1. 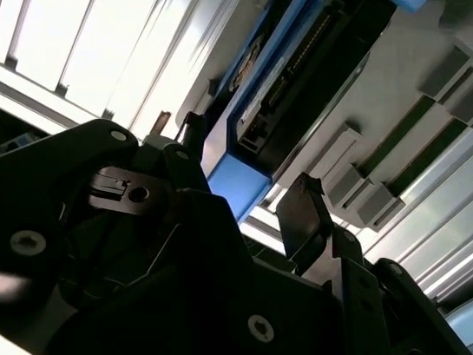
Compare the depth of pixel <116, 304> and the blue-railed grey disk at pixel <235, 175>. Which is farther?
blue-railed grey disk at pixel <235, 175>
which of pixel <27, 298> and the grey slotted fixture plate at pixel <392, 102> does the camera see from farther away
grey slotted fixture plate at pixel <392, 102>
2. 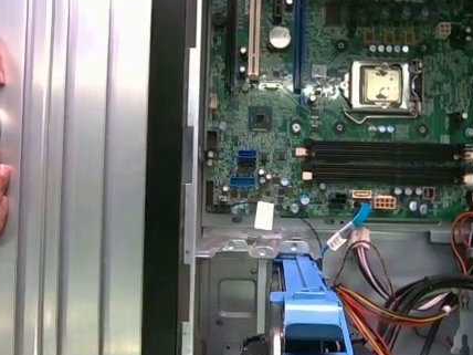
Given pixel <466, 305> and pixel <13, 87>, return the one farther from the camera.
pixel <13, 87>
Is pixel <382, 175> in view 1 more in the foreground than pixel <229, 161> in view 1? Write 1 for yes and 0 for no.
0
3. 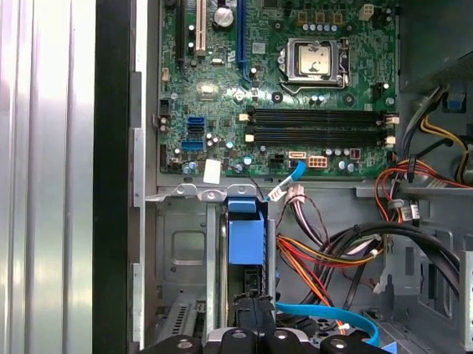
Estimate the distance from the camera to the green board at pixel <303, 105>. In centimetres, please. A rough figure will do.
35
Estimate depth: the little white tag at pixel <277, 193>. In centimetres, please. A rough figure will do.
29
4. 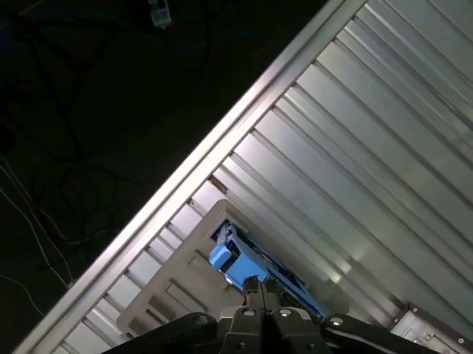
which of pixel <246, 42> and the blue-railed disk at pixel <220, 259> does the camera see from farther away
pixel <246, 42>
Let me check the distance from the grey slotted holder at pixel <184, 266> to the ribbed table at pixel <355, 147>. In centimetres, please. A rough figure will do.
26
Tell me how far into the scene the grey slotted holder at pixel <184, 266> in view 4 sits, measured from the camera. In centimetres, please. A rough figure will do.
36
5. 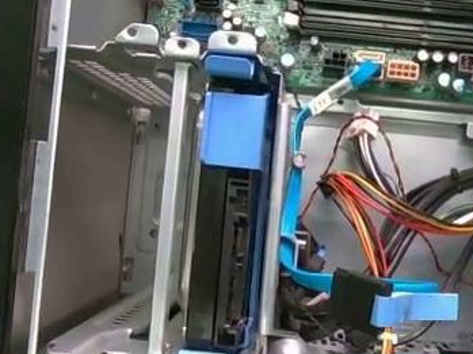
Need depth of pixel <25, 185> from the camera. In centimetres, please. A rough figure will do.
19
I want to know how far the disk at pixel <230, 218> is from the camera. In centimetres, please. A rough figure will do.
20
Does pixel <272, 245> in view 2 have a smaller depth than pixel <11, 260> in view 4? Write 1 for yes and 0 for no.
1
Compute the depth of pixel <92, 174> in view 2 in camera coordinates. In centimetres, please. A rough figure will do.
43
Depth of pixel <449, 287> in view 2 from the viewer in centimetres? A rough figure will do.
33
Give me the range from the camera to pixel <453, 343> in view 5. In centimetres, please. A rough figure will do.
32
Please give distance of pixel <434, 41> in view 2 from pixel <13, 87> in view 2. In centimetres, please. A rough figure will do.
40
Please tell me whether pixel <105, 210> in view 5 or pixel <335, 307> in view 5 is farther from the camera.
pixel <105, 210> in view 5
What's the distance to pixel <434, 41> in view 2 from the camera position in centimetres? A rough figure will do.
39
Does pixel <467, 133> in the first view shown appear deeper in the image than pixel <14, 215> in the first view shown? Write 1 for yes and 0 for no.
1
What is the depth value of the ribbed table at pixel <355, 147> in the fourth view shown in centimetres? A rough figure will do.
37
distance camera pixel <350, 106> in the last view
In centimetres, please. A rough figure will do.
34
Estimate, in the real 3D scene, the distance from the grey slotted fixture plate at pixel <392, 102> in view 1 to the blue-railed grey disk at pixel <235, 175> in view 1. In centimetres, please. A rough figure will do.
20
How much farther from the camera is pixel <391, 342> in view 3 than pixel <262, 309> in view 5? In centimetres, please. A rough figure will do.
9
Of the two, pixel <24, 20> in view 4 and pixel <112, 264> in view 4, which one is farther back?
pixel <24, 20> in view 4
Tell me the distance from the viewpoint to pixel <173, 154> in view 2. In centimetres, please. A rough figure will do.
25
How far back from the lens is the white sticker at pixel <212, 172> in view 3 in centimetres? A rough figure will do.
29
